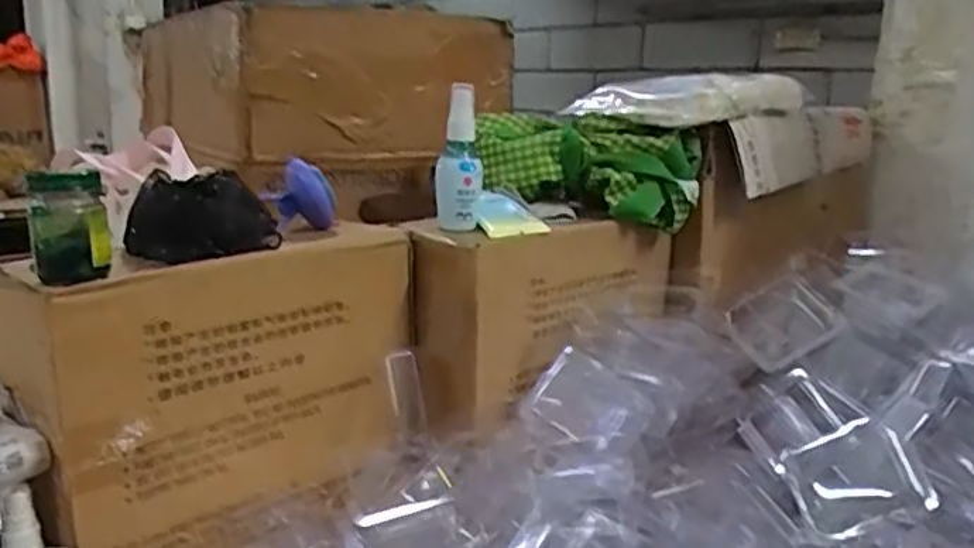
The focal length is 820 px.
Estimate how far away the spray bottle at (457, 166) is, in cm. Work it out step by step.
Edges: (458, 82), (457, 232)
Actual size ~ 12.8 cm
Size in pixels = sqrt((458 - 457)**2 + (232 - 82)**2) = 150 px
Distance from the camera = focal length * actual size / size in pixels = 820 * 12.8 / 150 = 70.0 cm
